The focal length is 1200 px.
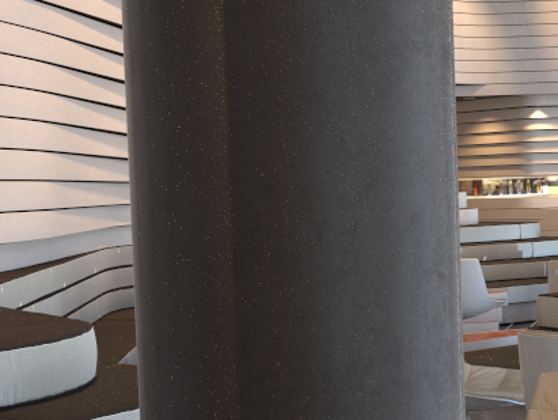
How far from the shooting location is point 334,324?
1219 mm

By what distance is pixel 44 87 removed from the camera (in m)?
7.56

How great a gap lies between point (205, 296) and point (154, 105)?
21 cm

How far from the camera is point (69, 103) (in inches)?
316

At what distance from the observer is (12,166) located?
7139 millimetres

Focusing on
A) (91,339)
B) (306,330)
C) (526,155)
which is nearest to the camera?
(306,330)

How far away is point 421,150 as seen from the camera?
127 centimetres

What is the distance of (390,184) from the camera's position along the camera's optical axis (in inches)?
48.8

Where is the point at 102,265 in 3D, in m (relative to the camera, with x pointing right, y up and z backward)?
(-1.39, -0.45, -9.75)

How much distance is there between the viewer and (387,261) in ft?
4.06

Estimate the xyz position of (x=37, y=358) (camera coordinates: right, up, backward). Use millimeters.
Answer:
(-700, -435, -3608)

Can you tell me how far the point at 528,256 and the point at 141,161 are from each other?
438 inches

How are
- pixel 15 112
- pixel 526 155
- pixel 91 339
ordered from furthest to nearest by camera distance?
pixel 526 155 → pixel 15 112 → pixel 91 339

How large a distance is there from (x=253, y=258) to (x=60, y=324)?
297cm

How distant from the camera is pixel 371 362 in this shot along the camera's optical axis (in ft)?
4.03

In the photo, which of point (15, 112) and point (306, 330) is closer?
point (306, 330)

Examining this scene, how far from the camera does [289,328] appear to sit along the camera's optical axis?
3.99 ft

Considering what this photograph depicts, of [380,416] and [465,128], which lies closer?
[380,416]

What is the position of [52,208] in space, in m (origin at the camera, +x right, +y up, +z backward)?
(-1.40, 0.00, -7.73)

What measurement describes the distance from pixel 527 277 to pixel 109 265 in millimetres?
4188

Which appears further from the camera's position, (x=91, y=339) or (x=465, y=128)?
(x=465, y=128)

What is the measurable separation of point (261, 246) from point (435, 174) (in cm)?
21

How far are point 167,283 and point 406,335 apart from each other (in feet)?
0.84
